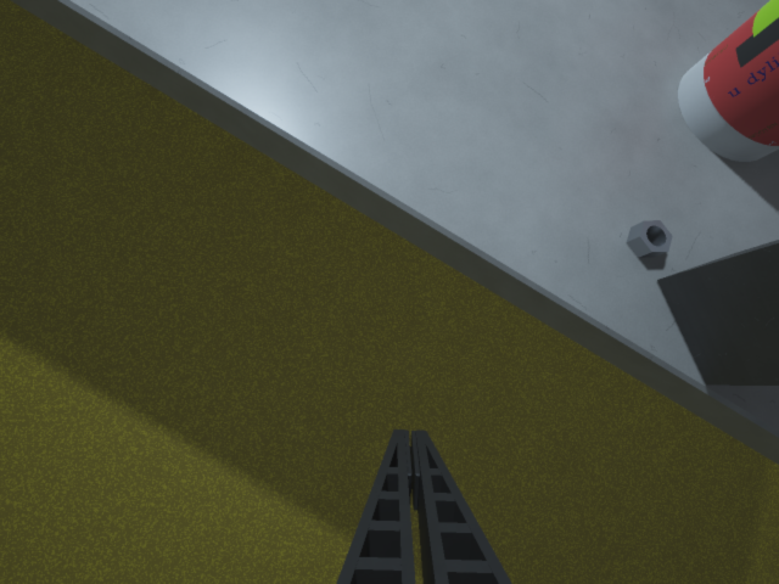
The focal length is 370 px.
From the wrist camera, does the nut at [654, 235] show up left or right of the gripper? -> Right
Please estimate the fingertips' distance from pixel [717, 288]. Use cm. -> 14.4 centimetres
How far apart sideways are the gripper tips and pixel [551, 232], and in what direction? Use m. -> 0.070 metres right
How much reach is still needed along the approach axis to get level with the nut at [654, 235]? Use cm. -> 6.3 centimetres
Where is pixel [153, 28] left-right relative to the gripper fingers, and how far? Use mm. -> 114 millimetres left
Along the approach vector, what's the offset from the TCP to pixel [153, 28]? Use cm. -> 6.8 centimetres
